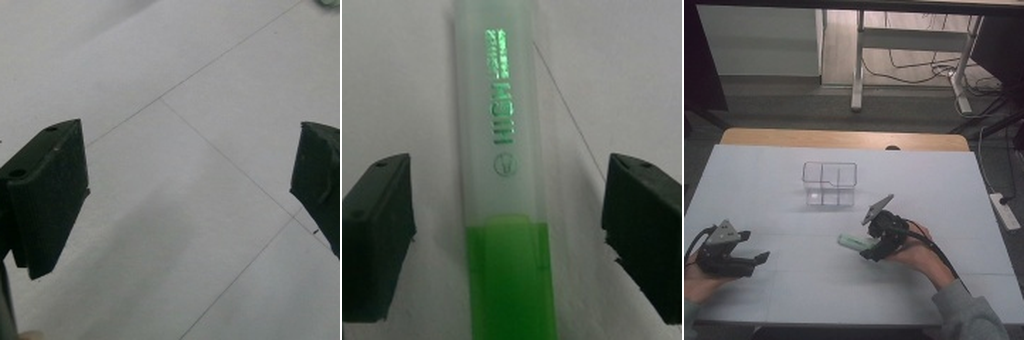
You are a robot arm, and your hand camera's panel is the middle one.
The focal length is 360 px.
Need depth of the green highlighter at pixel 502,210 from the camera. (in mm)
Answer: 104 millimeters
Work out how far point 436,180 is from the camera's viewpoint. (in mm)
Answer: 119 millimeters
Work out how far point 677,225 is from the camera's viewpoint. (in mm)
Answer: 71 millimeters
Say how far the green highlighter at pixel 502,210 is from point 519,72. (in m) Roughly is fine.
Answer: 0.05 meters
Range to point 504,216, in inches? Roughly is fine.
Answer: 4 inches
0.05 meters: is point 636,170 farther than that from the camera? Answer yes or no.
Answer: yes
